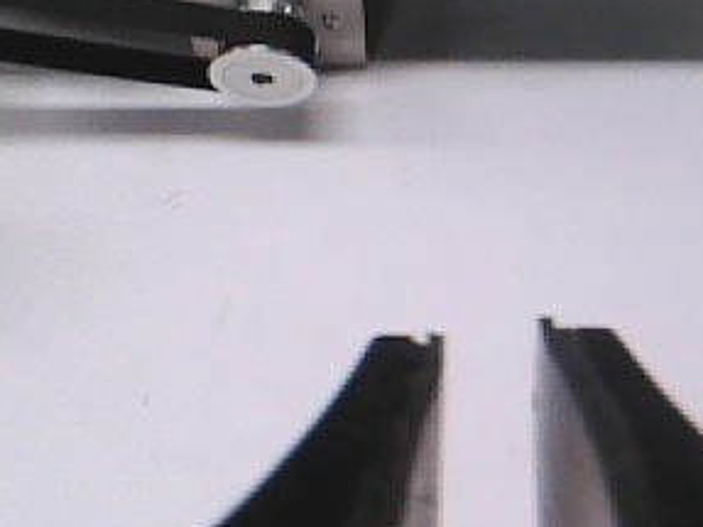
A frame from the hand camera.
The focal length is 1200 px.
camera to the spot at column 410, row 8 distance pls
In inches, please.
14.0
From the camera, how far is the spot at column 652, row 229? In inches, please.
12.6
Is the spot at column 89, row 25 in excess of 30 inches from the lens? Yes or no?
no
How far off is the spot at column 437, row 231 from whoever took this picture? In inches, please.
12.9
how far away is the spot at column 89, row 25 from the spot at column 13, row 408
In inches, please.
3.8
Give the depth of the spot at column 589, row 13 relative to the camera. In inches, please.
13.8
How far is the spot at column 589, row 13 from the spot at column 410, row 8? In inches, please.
2.1
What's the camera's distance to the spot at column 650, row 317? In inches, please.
12.3
